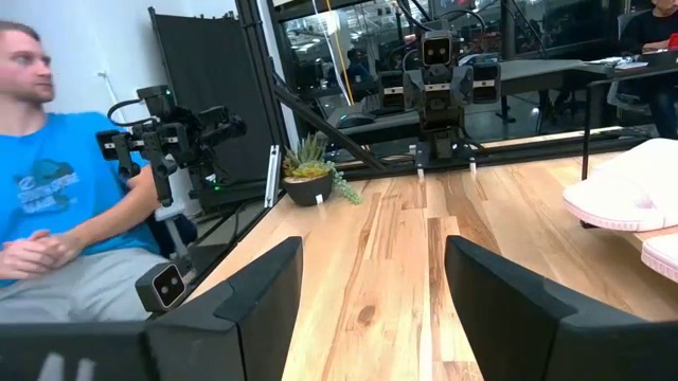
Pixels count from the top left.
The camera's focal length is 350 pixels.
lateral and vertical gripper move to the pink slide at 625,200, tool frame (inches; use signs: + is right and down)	[11.1, 3.1]
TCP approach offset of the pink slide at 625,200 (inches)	9.3
